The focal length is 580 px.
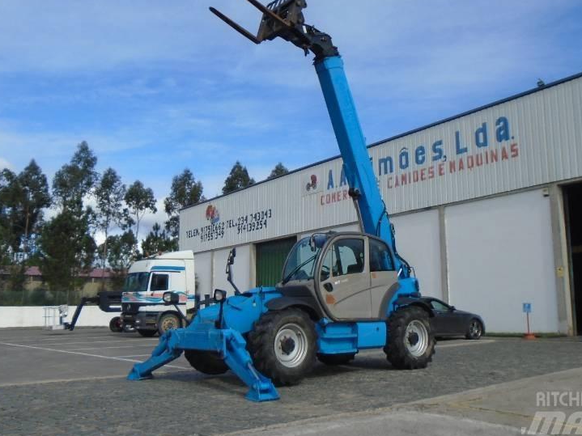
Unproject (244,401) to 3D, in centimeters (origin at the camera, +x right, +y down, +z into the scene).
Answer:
(-60, 234, 742)

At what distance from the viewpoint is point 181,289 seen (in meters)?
24.3

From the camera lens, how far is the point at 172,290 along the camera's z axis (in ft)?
77.1

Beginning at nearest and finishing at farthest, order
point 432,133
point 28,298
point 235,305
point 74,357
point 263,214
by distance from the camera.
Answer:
point 235,305
point 74,357
point 432,133
point 263,214
point 28,298

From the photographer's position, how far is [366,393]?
26.0 ft

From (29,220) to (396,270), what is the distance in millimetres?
61329

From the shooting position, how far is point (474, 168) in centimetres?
2075

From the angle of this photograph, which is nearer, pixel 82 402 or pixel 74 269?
pixel 82 402

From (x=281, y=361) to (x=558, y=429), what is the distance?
152 inches

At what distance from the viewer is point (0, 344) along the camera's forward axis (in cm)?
2008

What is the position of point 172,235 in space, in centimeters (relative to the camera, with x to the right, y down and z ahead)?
(-1313, 196, 6399)

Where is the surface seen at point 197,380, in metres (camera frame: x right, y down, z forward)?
(-1.52, 2.64, 9.44)

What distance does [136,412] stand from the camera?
6760 mm

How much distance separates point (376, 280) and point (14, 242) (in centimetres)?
6113

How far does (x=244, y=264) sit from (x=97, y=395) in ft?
83.7

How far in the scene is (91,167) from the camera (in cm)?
6066

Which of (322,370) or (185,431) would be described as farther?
(322,370)

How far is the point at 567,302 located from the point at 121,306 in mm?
16928

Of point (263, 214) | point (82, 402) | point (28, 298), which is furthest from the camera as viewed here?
point (28, 298)

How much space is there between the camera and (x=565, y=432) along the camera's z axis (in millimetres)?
5545

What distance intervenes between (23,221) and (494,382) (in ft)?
210

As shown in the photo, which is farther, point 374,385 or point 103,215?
point 103,215

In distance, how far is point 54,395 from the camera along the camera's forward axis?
26.2 feet
